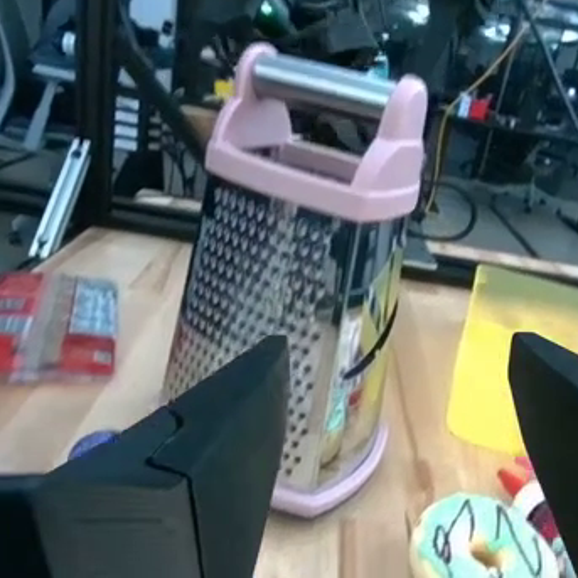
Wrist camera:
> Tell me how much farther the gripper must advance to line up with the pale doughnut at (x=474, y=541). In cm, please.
14.0 cm
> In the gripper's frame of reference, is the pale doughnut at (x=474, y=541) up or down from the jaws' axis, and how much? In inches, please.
down: 7.8 in
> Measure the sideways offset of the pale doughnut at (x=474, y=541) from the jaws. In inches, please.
right: 2.1 in
